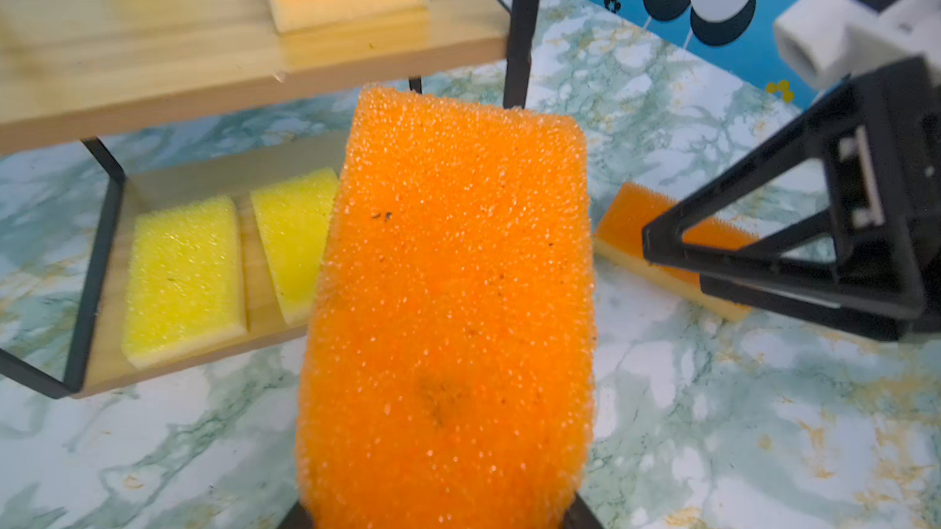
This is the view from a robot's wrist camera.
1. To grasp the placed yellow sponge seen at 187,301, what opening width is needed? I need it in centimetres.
Best guess: 7.5 centimetres.
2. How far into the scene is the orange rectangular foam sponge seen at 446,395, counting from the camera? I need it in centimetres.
It's 8.6 centimetres away.
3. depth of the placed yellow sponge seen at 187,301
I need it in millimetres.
It's about 268 millimetres away.
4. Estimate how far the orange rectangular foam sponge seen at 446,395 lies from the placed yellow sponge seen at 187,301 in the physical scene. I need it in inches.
I'd say 9.7 inches.
